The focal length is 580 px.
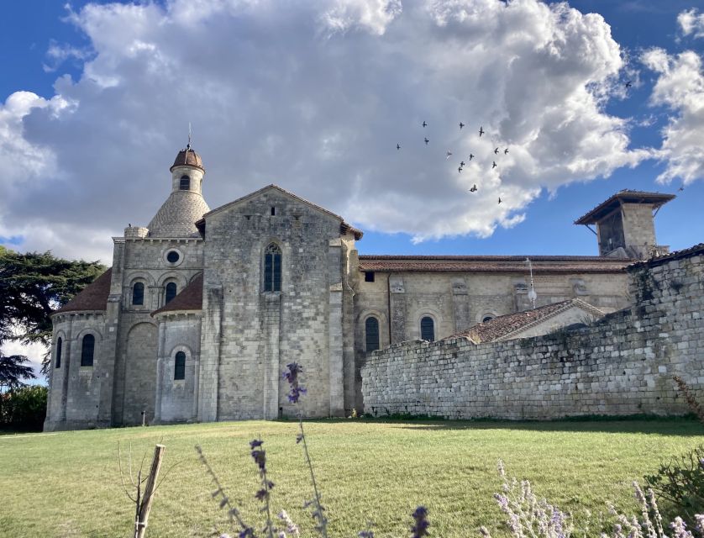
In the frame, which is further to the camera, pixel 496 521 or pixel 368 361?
pixel 368 361

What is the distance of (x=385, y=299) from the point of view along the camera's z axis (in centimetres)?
3322

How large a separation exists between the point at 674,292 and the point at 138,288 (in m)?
28.7

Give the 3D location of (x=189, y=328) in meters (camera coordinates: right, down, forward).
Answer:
(-8.20, 2.99, 29.33)

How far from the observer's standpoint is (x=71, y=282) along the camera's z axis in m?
42.4

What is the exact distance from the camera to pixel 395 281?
109ft

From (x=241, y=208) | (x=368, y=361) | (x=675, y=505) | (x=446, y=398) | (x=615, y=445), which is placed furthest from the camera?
(x=241, y=208)

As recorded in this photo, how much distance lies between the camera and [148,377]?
32.8 meters

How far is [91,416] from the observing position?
3155 cm

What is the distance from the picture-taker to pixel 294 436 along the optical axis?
53.7ft

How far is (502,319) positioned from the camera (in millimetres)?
25391

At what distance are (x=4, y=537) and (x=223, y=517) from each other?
11.3 feet

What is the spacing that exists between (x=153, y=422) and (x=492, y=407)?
17.7 metres

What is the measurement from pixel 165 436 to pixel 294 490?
11023 mm

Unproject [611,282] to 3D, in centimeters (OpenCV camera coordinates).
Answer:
(1571, 79, 3522)

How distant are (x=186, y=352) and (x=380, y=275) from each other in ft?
37.9

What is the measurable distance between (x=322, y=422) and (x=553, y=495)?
54.5 ft

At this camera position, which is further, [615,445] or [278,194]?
[278,194]

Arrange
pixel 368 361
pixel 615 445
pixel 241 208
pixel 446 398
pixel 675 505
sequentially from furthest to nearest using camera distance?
pixel 241 208 → pixel 368 361 → pixel 446 398 → pixel 615 445 → pixel 675 505

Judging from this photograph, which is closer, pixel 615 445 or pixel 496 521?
pixel 496 521

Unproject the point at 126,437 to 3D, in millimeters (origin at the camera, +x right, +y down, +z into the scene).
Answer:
(-7562, 5647, 19484)

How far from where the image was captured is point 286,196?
3100 cm

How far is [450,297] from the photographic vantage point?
111ft
